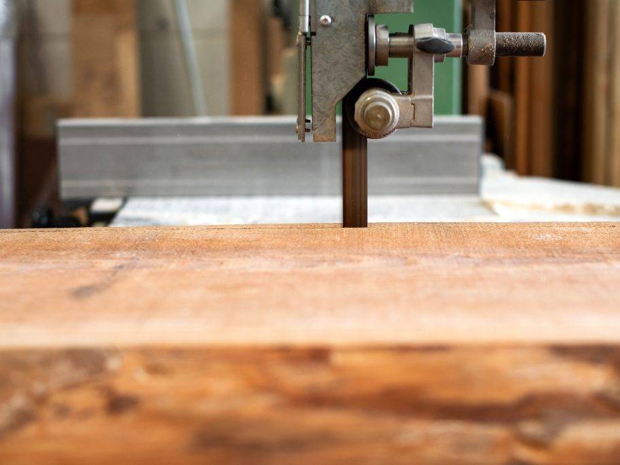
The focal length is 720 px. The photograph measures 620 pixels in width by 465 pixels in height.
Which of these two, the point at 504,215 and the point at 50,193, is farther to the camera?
the point at 50,193

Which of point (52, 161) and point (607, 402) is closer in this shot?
point (607, 402)

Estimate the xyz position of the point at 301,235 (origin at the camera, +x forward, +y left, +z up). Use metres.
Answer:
(0.88, 0.01, 0.00)

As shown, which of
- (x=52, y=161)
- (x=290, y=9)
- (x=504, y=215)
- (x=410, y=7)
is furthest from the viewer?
(x=52, y=161)

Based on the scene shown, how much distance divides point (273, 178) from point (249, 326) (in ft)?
3.41

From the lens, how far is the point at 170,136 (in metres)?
1.56

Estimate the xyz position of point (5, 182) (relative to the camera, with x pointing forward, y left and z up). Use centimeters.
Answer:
(333, 140, 23)

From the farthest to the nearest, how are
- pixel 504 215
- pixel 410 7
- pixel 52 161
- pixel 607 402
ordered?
pixel 52 161
pixel 504 215
pixel 410 7
pixel 607 402

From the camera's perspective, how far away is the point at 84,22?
3570 millimetres

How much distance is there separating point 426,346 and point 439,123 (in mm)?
1081

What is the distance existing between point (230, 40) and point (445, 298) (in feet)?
11.6

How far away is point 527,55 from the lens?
0.95 meters

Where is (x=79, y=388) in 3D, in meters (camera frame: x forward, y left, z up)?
(0.51, 0.16, -0.11)

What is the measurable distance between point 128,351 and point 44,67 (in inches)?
153

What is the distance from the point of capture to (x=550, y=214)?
1.52 m

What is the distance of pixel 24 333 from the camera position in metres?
0.53

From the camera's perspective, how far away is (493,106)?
4.58m

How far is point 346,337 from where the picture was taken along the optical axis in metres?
0.51

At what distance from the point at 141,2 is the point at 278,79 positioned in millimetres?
881

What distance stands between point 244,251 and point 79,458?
12.8 inches

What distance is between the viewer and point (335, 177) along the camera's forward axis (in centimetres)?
156

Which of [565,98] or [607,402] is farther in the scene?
[565,98]

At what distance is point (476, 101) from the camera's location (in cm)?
438
